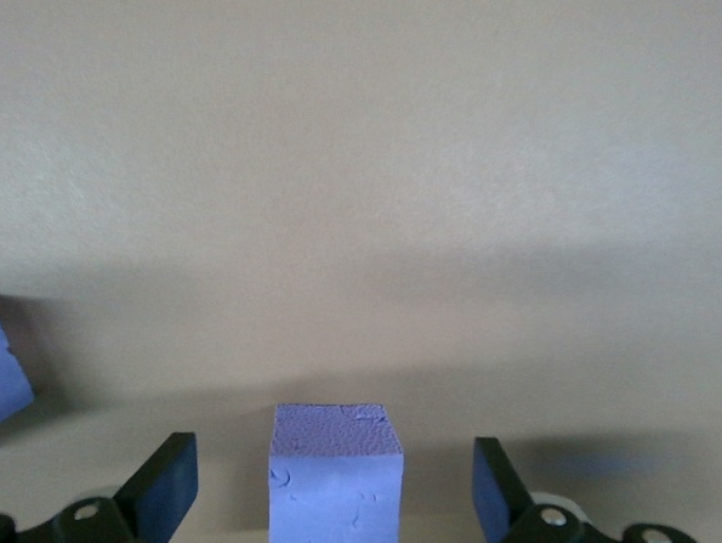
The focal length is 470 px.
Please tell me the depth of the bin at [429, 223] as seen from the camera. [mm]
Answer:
I can't spot any bin.
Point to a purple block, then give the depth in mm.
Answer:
[335, 484], 201 millimetres
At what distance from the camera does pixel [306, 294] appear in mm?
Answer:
255 millimetres
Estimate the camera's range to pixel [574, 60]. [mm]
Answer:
264 millimetres
